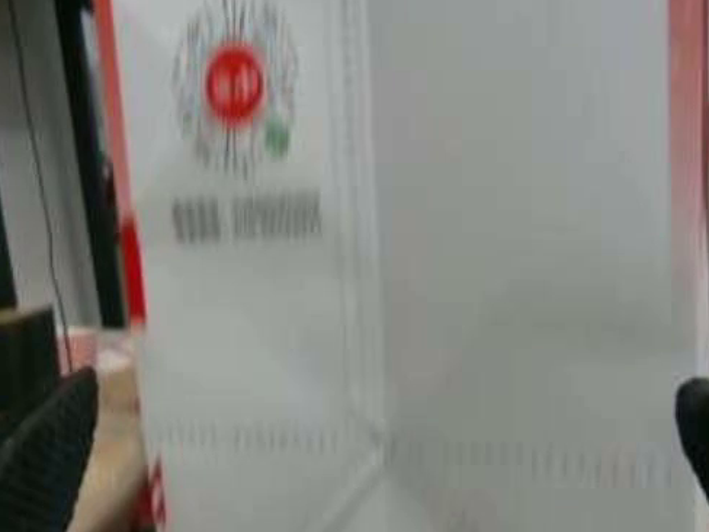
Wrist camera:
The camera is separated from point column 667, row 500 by 0.18 metres.
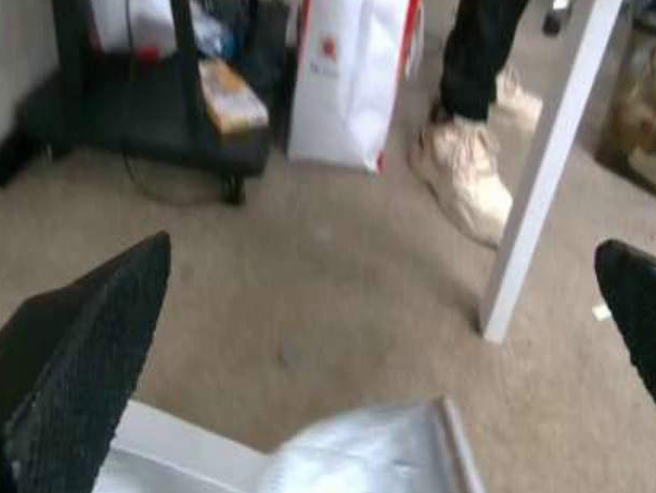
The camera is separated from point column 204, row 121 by 0.91 metres.
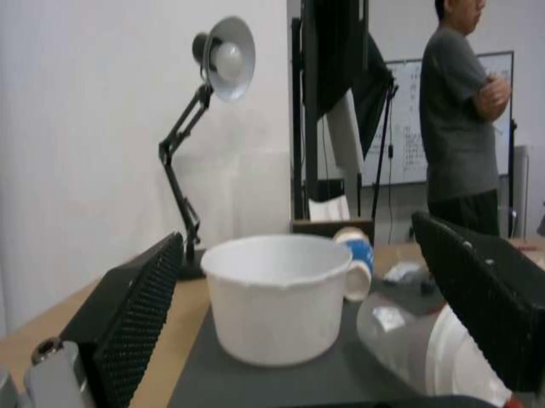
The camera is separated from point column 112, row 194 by 0.84 metres.
